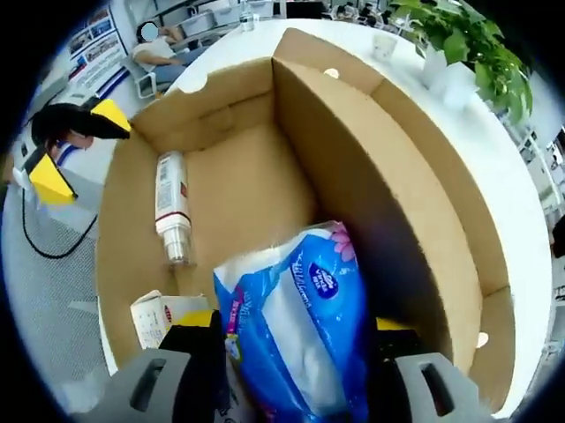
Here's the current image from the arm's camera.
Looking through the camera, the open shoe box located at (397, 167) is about 3.2 inches away.
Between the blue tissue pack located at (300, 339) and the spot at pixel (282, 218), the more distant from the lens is the spot at pixel (282, 218).
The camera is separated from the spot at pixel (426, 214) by 2.9 inches.
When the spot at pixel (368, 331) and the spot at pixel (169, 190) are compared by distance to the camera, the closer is the spot at pixel (368, 331).
